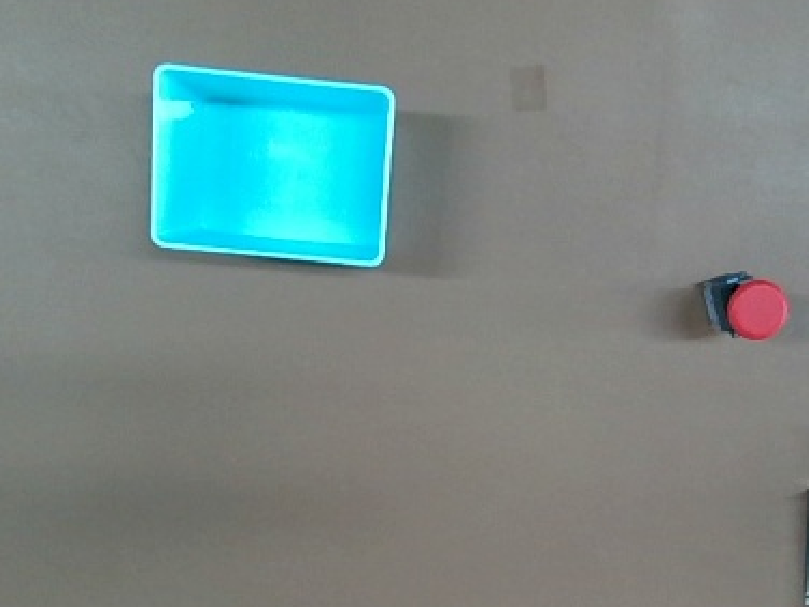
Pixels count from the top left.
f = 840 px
From this vantage point, how far off is the red button?
A: 52.9 cm
B: 93.8 cm
A
What would you say the width of the red button is?
A: 2.1 cm
B: 3.9 cm
B
